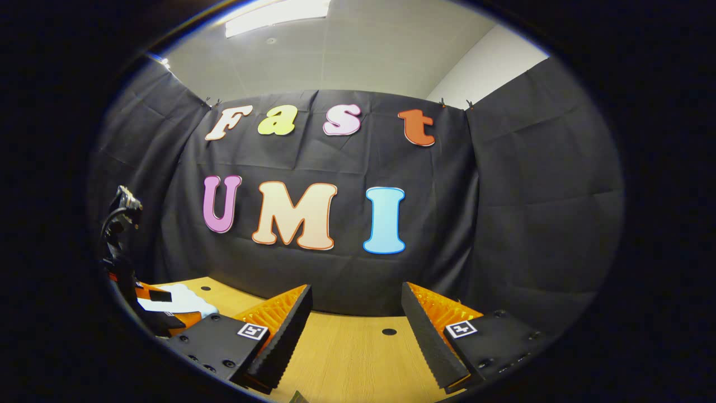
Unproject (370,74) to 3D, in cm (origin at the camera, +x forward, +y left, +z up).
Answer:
(163.4, -15.5, 181.1)

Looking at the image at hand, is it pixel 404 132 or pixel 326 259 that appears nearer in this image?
pixel 326 259

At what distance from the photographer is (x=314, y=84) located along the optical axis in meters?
1.814

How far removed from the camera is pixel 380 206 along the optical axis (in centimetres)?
72.5

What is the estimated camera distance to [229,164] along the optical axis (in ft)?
2.327

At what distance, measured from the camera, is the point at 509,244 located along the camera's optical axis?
0.517 meters

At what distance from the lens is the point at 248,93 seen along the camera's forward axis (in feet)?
5.887

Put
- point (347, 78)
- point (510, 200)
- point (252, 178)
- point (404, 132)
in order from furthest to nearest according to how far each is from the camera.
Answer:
point (347, 78) → point (404, 132) → point (252, 178) → point (510, 200)

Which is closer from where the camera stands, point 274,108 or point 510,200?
point 510,200

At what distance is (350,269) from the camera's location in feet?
2.162

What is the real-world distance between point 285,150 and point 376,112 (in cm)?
52.7

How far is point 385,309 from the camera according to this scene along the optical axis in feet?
2.091

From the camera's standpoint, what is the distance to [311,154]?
2.508ft

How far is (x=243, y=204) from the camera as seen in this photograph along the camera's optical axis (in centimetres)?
67.4

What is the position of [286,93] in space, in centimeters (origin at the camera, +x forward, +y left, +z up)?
(86.7, 45.6, 80.9)

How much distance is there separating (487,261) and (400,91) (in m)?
2.366

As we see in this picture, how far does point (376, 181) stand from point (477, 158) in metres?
0.586

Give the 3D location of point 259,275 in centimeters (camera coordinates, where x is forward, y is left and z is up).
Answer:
(62.9, 41.9, -33.7)

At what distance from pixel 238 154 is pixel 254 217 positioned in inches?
15.65

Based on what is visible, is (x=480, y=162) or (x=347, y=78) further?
(x=347, y=78)

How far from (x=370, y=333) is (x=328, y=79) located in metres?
2.696

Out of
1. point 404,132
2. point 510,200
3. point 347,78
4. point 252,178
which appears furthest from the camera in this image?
point 347,78

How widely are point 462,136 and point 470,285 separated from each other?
2.957 ft
